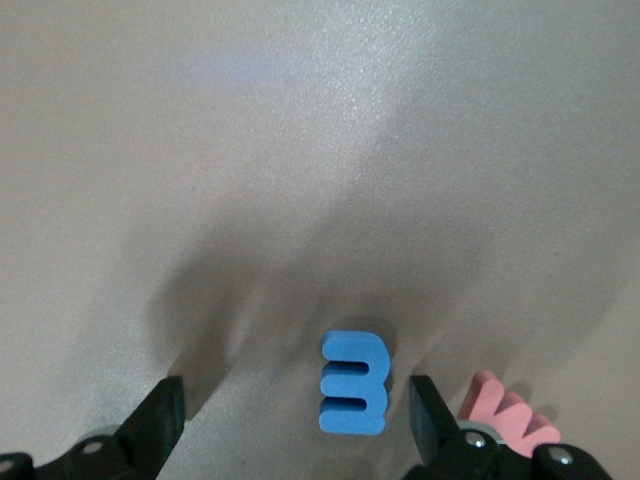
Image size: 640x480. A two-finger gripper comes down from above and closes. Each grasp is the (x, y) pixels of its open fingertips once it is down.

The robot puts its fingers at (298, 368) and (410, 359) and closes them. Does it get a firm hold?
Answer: Yes

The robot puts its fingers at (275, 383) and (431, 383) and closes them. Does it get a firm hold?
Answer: Yes

